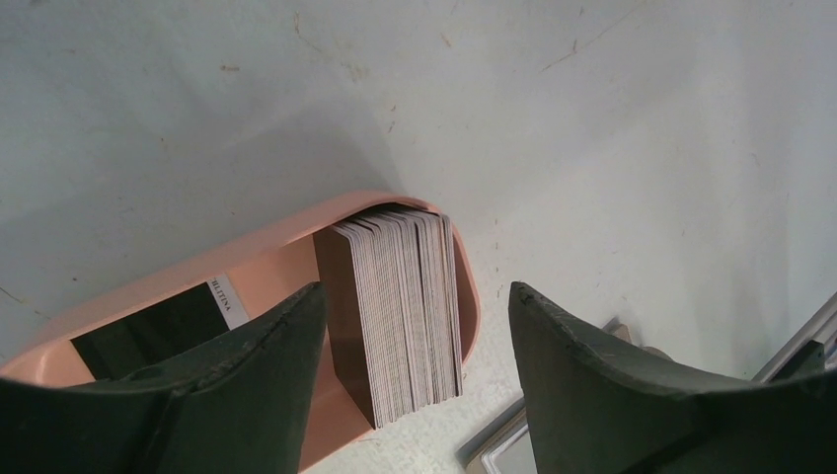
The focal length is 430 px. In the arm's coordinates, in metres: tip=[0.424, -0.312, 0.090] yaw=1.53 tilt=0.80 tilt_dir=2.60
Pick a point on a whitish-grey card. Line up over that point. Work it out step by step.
Whitish-grey card: pixel (400, 306)
Where the gripper would land: (395, 275)
Error right in the picture ≈ 0.002 m
Error up in the picture ≈ -0.013 m
Picture right, in the arm's axes = (cos(yaw), sin(yaw)) = (cos(1.53), sin(1.53)) = (0.041, 0.999)
Picture up, in the arm's axes = (-sin(yaw), cos(yaw)) = (-0.999, 0.041)
Move = error right · picture right + error up · picture up = 0.002 · (0.041, 0.999) + (-0.013) · (-0.999, 0.041) = (0.013, 0.001) m
Goal = tip + move = (0.424, -0.312) + (0.013, 0.001) = (0.437, -0.311) m
Length of the move = √(0.013² + 0.001²) = 0.013 m
Lined up before the move (within 0.02 m)? 0.013 < 0.02, so yes
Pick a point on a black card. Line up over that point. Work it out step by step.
Black card: pixel (148, 331)
Where the gripper would land: (395, 275)
Error right in the picture ≈ -0.093 m
Error up in the picture ≈ -0.027 m
Picture right, in the arm's axes = (cos(yaw), sin(yaw)) = (cos(1.53), sin(1.53)) = (0.041, 0.999)
Picture up, in the arm's axes = (-sin(yaw), cos(yaw)) = (-0.999, 0.041)
Move = error right · picture right + error up · picture up = -0.093 · (0.041, 0.999) + (-0.027) · (-0.999, 0.041) = (0.023, -0.094) m
Goal = tip + move = (0.424, -0.312) + (0.023, -0.094) = (0.447, -0.406) m
Length of the move = √(0.023² + (-0.094)²) = 0.097 m
Lined up before the move (within 0.02 m)? 0.097 ≥ 0.02, so no
